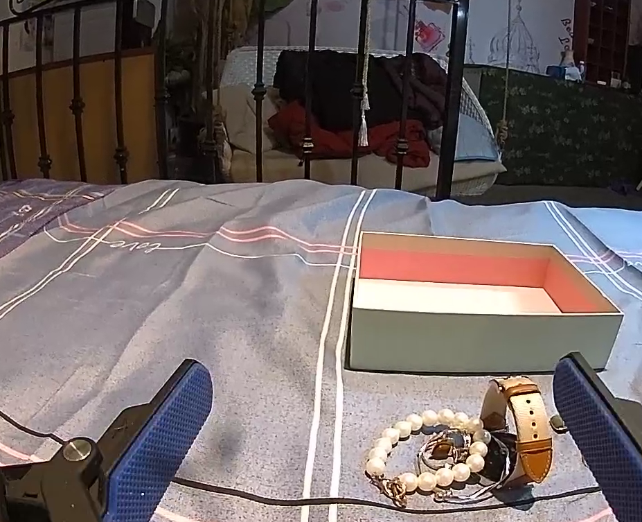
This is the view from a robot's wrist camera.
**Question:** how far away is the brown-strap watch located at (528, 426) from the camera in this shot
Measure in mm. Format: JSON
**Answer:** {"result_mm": 166}

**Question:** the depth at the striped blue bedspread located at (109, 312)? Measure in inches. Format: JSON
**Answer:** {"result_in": 13.3}

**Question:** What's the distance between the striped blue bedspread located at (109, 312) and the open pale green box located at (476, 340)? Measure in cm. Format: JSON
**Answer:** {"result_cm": 29.6}

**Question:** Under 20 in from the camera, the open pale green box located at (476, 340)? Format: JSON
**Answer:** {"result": true}

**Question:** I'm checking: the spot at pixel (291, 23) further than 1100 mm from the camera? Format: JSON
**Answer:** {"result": true}

